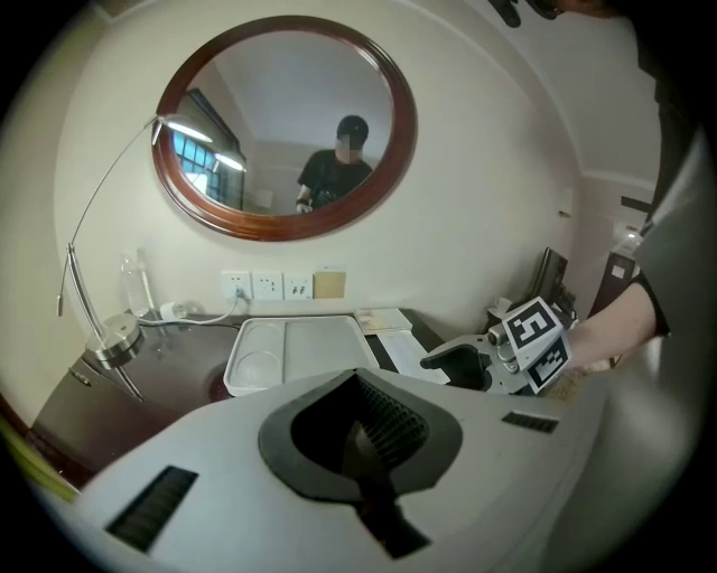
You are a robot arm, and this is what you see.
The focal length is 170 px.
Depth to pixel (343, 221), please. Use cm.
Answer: 46.5 cm or so.
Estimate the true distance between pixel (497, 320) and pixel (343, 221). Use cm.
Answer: Close to 105.6 cm.
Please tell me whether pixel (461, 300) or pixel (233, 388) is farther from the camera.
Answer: Looks like pixel (461, 300).
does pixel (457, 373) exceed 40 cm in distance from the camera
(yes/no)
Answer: no
